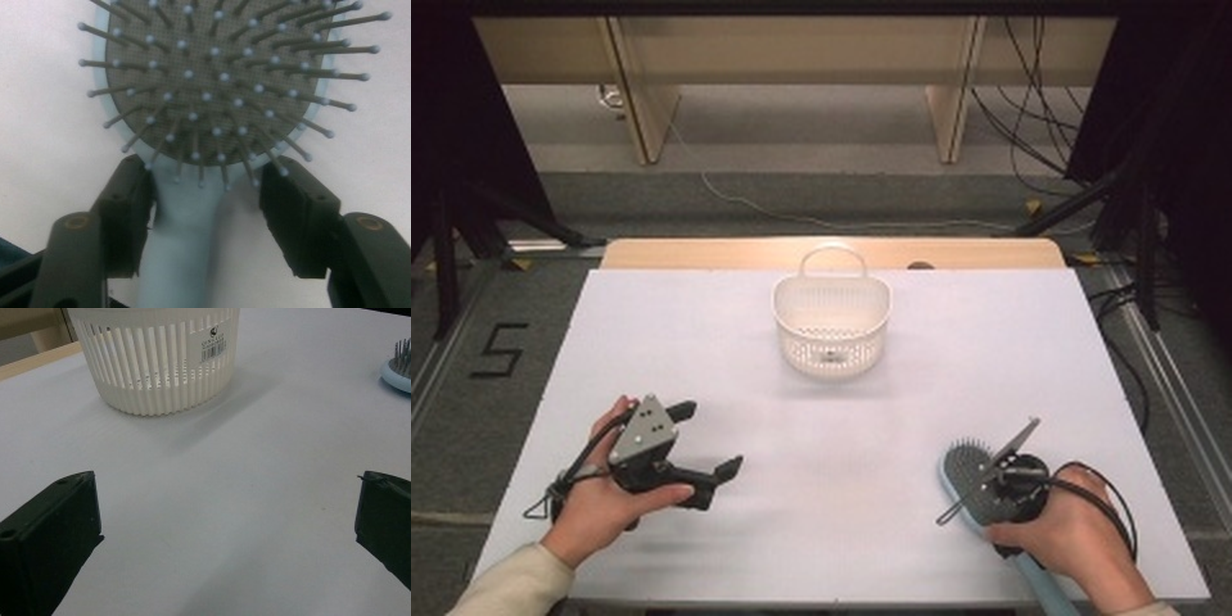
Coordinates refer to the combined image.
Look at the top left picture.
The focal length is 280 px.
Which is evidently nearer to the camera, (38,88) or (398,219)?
(38,88)

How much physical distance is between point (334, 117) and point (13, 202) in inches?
5.07

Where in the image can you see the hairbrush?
(218, 83)

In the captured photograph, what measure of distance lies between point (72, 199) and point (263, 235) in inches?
3.11

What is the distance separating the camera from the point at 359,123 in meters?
0.110

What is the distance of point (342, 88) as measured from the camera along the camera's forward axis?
0.346ft

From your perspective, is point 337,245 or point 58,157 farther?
point 58,157

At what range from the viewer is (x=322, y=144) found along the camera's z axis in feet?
0.361

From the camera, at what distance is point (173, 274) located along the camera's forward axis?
0.097 meters

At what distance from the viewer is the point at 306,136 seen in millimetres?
108

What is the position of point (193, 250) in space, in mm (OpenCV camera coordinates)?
(-4, 33, 95)

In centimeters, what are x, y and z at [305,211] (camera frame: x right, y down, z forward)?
(2.4, 1.4, 6.9)

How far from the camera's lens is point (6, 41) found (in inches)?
3.55

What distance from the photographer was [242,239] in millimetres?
117

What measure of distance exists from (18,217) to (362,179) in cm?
13.9

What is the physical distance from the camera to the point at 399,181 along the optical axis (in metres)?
0.117

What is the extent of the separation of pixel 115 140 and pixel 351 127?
0.294 feet

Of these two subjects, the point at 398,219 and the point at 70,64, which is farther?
the point at 398,219
